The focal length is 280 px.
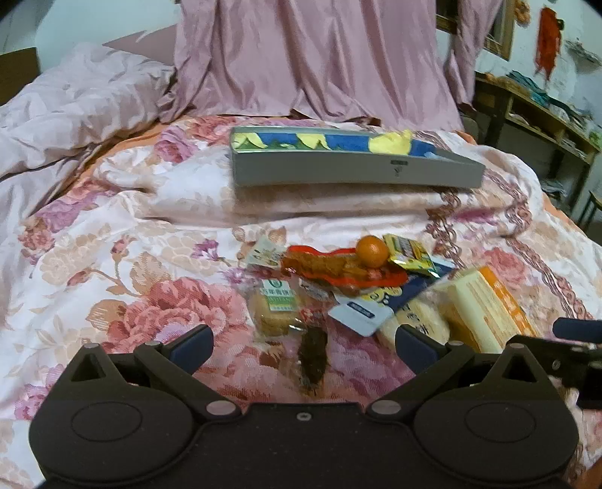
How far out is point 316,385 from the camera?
188 mm

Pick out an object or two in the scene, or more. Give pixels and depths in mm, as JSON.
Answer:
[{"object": "grey tray", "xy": [358, 171], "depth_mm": 294}, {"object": "small orange fruit", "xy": [371, 251], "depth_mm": 283}, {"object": "red packet", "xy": [339, 268], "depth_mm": 283}, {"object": "green-labelled pastry", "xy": [277, 307], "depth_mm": 234}, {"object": "floral quilt", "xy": [113, 263], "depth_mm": 245}, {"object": "dark brown wrapped snack", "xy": [313, 359], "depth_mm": 199}]

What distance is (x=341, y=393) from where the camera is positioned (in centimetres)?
19.6

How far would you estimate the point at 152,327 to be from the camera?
0.724ft

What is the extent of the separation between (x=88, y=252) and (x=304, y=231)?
28.2 centimetres

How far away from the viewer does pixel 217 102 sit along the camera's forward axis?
0.85 m

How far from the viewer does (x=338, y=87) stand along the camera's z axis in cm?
83.8

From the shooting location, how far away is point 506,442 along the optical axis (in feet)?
0.12

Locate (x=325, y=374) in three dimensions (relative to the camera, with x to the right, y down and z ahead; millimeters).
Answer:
(17, 91, 209)

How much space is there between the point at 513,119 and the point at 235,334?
1.47 meters

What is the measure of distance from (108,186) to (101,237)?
135 mm

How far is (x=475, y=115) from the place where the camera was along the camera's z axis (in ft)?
3.25

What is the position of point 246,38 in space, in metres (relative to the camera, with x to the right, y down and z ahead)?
(-0.208, -0.801, 0.771)

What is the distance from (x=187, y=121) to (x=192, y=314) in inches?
17.90

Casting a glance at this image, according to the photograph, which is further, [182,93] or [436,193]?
[182,93]

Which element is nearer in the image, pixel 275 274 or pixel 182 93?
pixel 275 274

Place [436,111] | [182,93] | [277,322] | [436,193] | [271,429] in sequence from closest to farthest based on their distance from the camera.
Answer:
[271,429]
[277,322]
[436,193]
[182,93]
[436,111]

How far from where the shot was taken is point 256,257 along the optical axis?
0.930ft
